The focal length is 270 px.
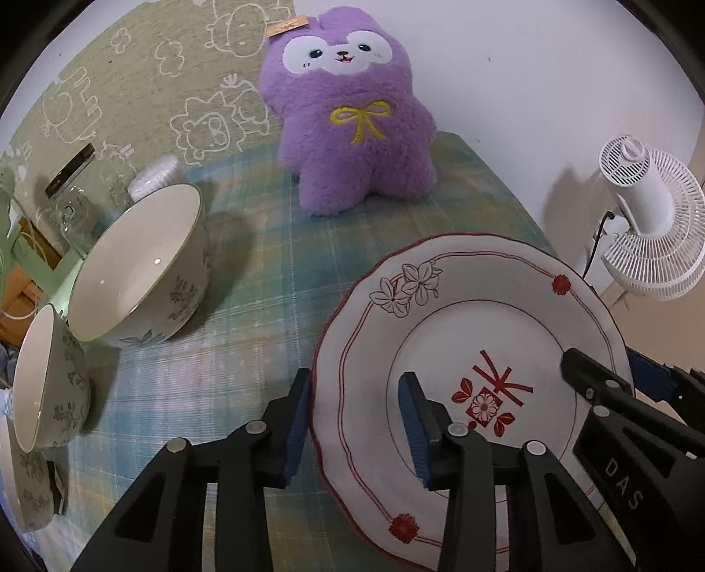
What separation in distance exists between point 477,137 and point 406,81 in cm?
20.6

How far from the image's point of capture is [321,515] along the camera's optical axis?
0.105m

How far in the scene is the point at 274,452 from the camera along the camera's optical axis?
0.218 feet

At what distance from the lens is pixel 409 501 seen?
0.296 feet

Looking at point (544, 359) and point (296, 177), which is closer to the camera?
point (544, 359)

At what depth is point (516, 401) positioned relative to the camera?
0.120 meters

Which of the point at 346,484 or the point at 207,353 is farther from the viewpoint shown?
the point at 207,353

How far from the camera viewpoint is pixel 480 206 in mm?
203

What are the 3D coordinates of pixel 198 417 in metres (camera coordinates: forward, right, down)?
(0.135, -0.095, 0.067)

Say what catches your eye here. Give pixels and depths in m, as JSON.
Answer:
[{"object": "plate", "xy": [466, 333], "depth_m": 0.140}, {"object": "table", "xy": [246, 272], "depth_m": 0.187}]

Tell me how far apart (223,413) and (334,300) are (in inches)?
3.84

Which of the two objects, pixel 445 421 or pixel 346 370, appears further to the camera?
pixel 346 370

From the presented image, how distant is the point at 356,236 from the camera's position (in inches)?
7.65

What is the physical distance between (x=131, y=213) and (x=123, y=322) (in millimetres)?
115

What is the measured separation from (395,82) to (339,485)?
0.253 m

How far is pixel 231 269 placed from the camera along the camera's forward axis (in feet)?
0.628

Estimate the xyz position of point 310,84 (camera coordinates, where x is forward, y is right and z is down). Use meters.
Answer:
(0.146, -0.032, -0.163)

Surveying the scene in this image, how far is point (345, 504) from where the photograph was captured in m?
0.081
